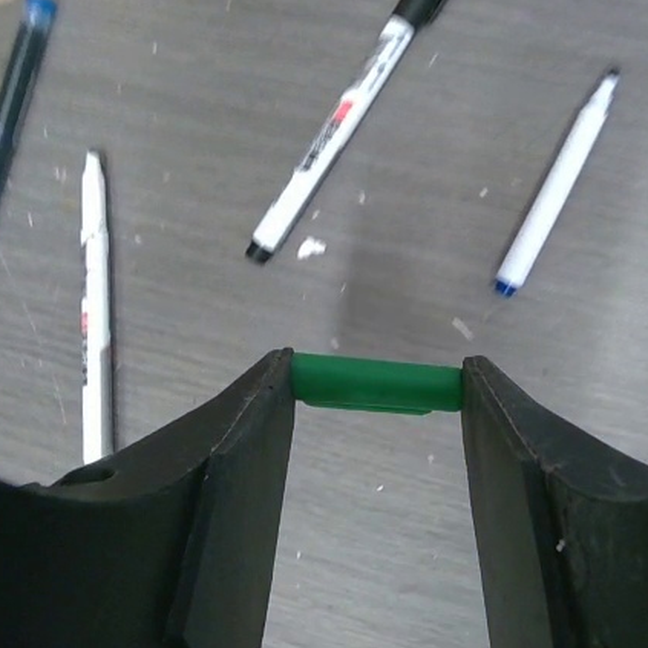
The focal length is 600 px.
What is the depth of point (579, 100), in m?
0.212
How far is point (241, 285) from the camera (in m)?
0.234
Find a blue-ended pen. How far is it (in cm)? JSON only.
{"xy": [39, 8], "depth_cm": 22.7}
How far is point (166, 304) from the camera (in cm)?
23.8
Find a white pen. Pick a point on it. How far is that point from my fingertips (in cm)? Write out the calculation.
Where the fingertips would meet: pixel (378, 367), depth: about 14.9 cm
White pen: pixel (590, 120), depth: about 20.6 cm
Ahead = object depth - fingertip depth = 20.6 - 14.9 = 5.7 cm
Right of the fingertips: about 7.2 cm
Down from the fingertips: about -7.8 cm
Total distance = sqrt(ahead^2 + right^2 + down^2) = sqrt(5.7^2 + 7.2^2 + (-7.8)^2) = 12.0 cm
